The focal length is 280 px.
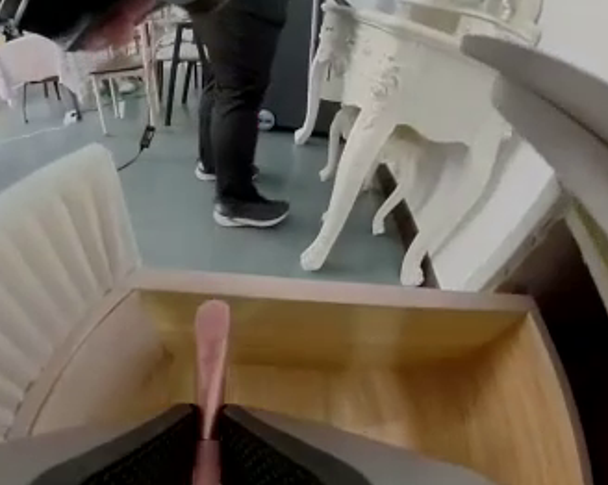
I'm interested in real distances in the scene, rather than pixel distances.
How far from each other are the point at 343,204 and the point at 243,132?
0.440 meters

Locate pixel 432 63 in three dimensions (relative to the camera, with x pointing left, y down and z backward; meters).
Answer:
(-0.292, -0.377, -0.570)

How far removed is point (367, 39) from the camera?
635mm

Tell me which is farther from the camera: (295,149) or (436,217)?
(295,149)

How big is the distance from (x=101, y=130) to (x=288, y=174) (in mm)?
1453

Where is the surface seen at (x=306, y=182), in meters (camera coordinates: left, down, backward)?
(-0.020, -0.308, -1.473)

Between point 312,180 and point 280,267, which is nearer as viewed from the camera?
point 280,267

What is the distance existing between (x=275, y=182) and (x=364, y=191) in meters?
0.467

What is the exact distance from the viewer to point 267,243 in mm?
1100

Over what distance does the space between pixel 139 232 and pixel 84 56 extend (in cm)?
184.4

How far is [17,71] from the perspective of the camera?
1.465 m

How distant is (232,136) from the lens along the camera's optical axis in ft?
3.109

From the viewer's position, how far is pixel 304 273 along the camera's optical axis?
1.030 metres

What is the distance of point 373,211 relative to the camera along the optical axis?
139.5 centimetres

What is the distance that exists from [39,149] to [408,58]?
223.1 centimetres

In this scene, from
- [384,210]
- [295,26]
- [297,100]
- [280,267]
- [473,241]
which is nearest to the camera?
[473,241]

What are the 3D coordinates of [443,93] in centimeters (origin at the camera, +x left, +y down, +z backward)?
(-33.0, -33.5, -62.1)

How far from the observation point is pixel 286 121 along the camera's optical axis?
182.5 cm

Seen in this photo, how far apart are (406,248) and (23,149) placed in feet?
8.419

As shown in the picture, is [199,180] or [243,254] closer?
[243,254]

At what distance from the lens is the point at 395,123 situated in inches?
26.42

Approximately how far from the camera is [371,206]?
1430 mm

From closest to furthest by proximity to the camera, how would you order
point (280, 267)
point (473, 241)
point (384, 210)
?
point (473, 241) → point (280, 267) → point (384, 210)
